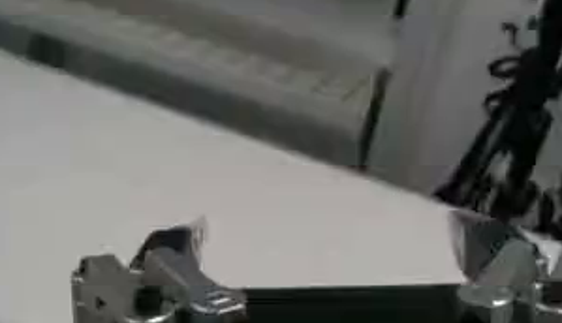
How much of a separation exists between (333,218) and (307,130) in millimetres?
907

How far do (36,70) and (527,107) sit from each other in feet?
2.37

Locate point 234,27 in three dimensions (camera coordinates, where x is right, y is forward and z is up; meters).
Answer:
(-0.105, 1.401, 0.305)

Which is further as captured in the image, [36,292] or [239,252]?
[239,252]

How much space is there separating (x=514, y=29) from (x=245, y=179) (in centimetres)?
71.5

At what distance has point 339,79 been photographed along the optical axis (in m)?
1.20

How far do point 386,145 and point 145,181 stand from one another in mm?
931

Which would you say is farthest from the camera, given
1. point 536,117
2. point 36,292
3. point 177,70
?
point 177,70

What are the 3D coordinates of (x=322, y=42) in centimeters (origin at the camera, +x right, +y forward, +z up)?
(9.6, 141.4, 27.5)

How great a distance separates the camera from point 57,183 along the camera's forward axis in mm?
536

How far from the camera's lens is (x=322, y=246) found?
20.60 inches

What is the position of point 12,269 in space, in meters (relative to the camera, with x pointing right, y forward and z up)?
(-0.175, 0.426, -0.070)

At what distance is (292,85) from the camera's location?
111.9 cm

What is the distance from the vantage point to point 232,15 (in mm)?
1477

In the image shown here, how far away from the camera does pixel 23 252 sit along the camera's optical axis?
44.4 centimetres

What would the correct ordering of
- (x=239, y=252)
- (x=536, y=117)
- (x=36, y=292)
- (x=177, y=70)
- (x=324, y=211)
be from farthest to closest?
(x=177, y=70)
(x=536, y=117)
(x=324, y=211)
(x=239, y=252)
(x=36, y=292)

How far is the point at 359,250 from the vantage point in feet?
1.73

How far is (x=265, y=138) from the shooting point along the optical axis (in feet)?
4.97

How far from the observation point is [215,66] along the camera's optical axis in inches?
43.86

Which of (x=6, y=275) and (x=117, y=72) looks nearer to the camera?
(x=6, y=275)

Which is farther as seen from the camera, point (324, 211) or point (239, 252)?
point (324, 211)

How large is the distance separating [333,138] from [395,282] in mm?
954

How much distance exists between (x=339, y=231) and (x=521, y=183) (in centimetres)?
57.0
